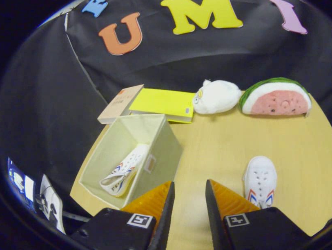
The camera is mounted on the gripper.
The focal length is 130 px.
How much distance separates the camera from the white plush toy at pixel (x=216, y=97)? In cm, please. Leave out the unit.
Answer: 44.2
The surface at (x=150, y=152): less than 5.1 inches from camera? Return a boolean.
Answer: false
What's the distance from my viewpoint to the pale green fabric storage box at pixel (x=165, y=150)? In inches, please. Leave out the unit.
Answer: 13.2
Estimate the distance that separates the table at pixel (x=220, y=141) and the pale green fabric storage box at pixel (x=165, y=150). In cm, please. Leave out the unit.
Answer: 19.9
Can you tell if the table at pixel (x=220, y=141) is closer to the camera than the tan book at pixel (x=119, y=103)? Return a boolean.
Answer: true
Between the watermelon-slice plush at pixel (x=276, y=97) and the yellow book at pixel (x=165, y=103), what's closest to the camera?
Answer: watermelon-slice plush
